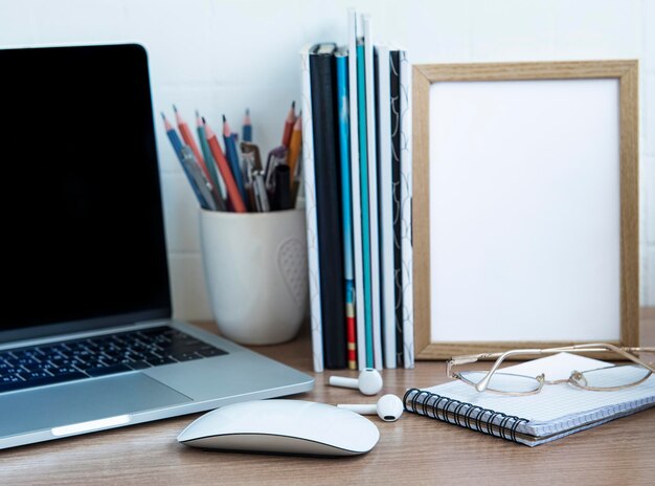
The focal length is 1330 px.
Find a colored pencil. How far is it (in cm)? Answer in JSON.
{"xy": [193, 171], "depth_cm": 104.9}
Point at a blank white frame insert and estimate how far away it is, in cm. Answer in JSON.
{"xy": [525, 211], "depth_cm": 99.8}
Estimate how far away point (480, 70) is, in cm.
99.5
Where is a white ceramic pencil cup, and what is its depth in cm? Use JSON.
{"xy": [255, 273], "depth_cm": 105.0}
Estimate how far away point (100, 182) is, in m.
1.067
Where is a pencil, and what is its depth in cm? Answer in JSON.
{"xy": [224, 170], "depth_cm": 104.4}
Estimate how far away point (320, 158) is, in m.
0.972
